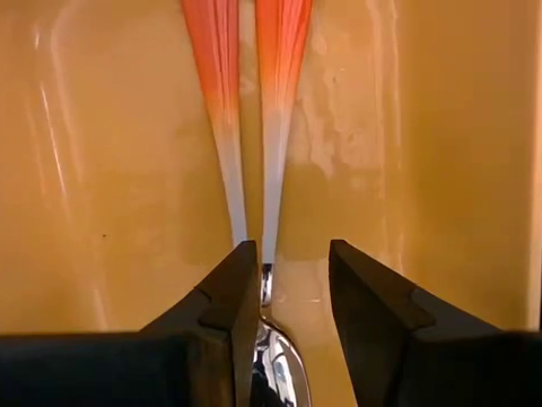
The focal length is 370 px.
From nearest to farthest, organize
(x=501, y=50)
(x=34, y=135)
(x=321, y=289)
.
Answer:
(x=501, y=50) → (x=34, y=135) → (x=321, y=289)

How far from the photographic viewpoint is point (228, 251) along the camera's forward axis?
12.6 centimetres

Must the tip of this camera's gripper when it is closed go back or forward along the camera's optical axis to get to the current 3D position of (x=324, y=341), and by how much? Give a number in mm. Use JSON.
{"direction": "forward", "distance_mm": 24}

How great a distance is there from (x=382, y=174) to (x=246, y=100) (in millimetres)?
52

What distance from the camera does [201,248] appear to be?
0.411 feet

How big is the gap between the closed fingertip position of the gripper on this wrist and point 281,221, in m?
0.021

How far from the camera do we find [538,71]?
0.075 meters

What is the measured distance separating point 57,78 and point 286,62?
0.237 ft

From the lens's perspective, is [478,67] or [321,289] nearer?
[478,67]

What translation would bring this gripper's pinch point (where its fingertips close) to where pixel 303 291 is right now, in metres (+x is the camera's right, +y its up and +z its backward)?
(0.005, -0.012, -0.020)

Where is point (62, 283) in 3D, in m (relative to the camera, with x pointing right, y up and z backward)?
(-0.066, -0.025, -0.112)

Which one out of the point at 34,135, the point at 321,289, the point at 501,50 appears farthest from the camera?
the point at 321,289

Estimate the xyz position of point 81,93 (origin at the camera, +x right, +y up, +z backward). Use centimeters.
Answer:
(-6.0, 3.5, -11.4)

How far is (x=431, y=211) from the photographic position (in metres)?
0.117

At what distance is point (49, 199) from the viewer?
11.4 cm

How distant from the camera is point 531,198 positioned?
0.082 metres

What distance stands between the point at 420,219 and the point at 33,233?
11.9 cm

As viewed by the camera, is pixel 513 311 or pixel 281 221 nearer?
pixel 513 311

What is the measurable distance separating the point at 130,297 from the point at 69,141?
0.056 m

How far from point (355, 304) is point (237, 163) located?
0.059 m

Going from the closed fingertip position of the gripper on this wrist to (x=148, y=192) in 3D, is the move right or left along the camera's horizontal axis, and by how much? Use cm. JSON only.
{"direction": "left", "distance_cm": 4.7}

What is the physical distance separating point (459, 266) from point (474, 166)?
0.030 m

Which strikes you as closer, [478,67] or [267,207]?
[478,67]

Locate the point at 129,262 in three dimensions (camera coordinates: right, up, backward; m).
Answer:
(-0.049, -0.020, -0.124)

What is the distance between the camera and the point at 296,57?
114 millimetres

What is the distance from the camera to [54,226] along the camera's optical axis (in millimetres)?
114

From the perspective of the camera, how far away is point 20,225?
3.82 inches
